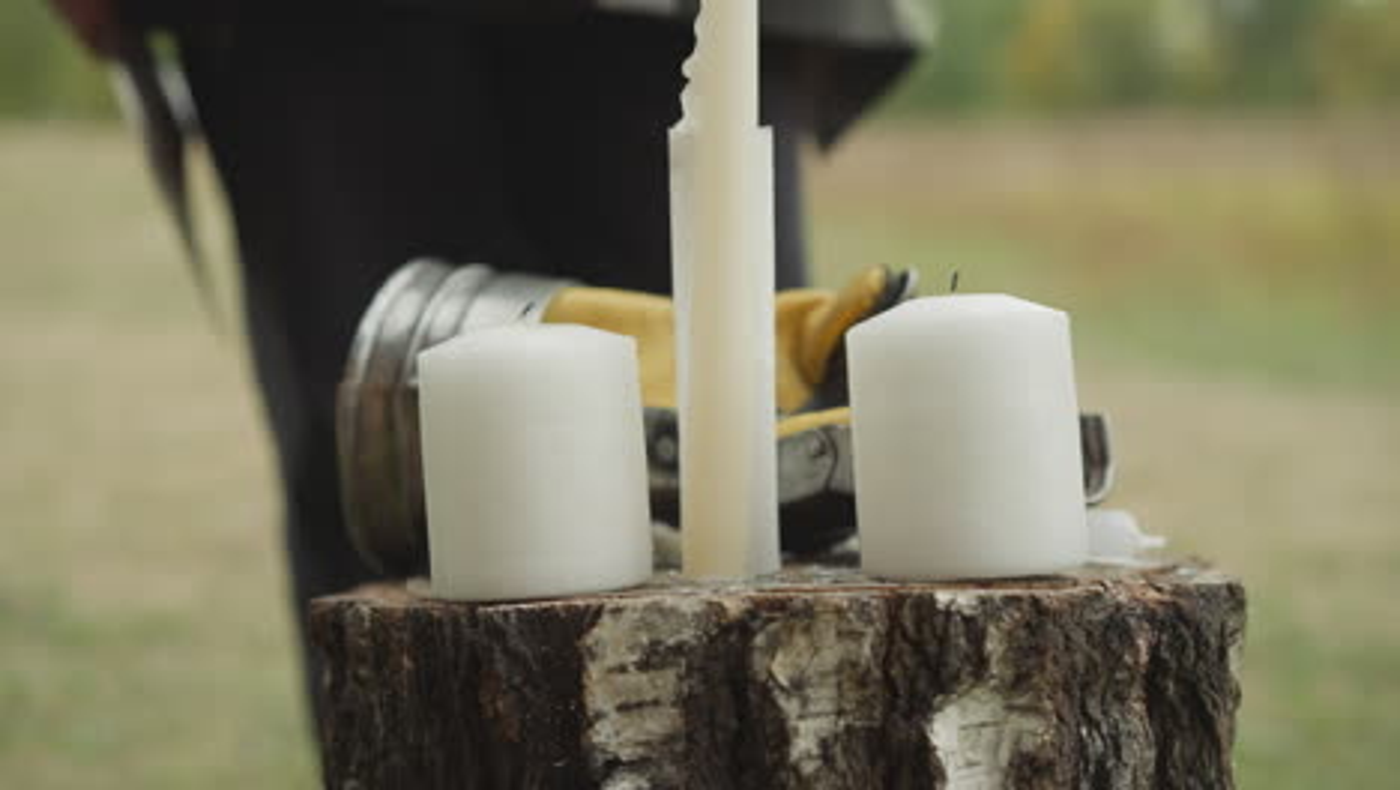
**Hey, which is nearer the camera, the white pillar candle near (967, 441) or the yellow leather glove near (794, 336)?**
the white pillar candle

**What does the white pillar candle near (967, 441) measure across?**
6.8 cm

